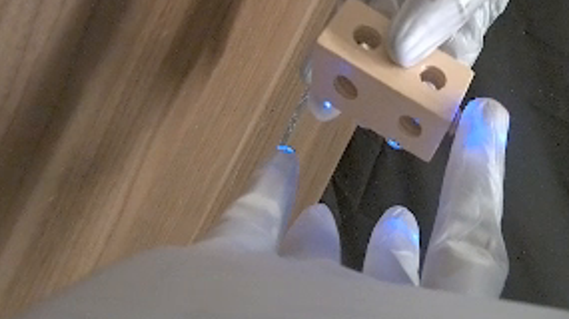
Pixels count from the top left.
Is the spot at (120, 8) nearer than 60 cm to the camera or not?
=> yes
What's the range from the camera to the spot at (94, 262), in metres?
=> around 0.334 m
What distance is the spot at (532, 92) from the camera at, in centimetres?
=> around 66.9 cm
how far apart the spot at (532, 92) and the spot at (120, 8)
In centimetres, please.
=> around 63.1 cm
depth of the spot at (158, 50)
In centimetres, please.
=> around 29.6 cm
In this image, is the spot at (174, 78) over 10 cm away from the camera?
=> yes
